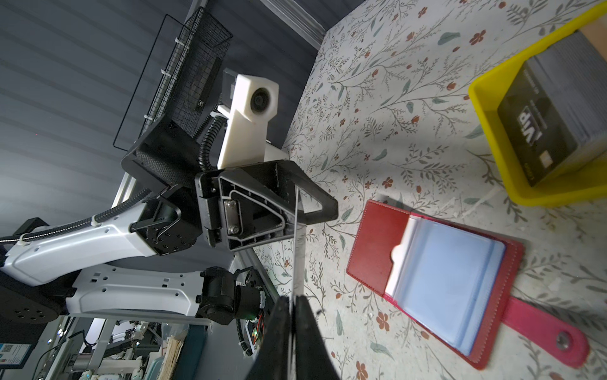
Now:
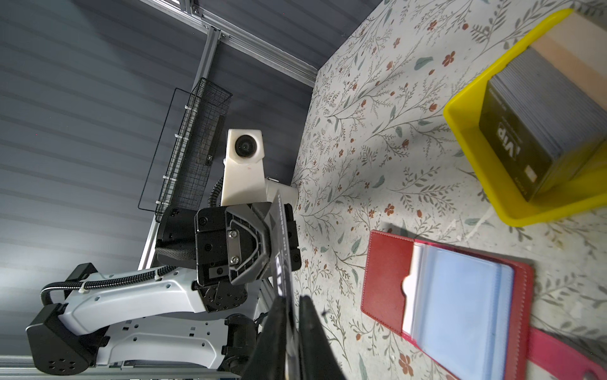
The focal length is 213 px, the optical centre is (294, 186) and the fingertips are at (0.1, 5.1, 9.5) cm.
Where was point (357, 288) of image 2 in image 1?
[342, 253]
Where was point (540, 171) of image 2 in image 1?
[558, 157]
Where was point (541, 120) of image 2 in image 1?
[574, 106]
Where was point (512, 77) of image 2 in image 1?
[552, 60]
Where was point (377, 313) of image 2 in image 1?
[362, 275]
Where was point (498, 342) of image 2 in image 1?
[478, 306]
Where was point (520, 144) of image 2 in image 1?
[543, 129]
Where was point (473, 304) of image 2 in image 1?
[460, 274]
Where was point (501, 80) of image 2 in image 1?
[539, 62]
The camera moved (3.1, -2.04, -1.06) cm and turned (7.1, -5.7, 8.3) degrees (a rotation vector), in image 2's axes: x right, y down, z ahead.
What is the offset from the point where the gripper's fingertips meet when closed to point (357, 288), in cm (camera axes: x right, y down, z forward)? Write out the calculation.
Match in image 1: (342, 253)
Lens distortion: small
Corrected for the turn = (342, 253) rotated by (-7.1, 5.7, -8.3) degrees = (380, 276)
Disparity in x = 380 − 357 = 23 px
Pixels from centre = 380 − 294 = 86 px
Depth = (focal length × move right − pixels from centre × move ahead) / disparity = (213 × 3.1 − 86 × (-1.06)) / 23 = (660.3 − (-91.16)) / 23 = 751.46 / 23 = 32.7 cm
Right of the camera ≈ 9.6 cm
Down from the camera ≈ 14.6 cm
Offset = (right, down, depth) − fingertips = (9.6, 14.6, 32.7) − (0.1, 5.1, 9.5) = (9.5, 9.5, 23.2) cm
Would closing now pinch that exact spot? no
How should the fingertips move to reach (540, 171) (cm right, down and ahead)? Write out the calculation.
Match in image 1: (558, 157)
Lens distortion: small
Corrected for the turn = (558, 157) rotated by (-7.1, 5.7, -8.3) degrees = (606, 137)
Disparity in x = 606 − 540 = 66 px
Pixels from centre = 606 − 294 = 312 px
Depth = (focal length × move right − pixels from centre × move ahead) / disparity = (213 × 3.1 − 312 × (-1.06)) / 66 = (660.3 − (-330.72)) / 66 = 991.02 / 66 = 15.0 cm
Right of the camera = (x − centre x) × depth / focal length = (540 − 294) × 15.0 / 213 = 17.3 cm
Down from the camera = (y − centre y) × depth / focal length = (171 − 186) × 15.0 / 213 = -1.1 cm
Offset = (right, down, depth) − fingertips = (17.3, -1.1, 15.0) − (0.1, 5.1, 9.5) = (17.2, -6.2, 5.5) cm
Would closing now pinch that exact spot? no
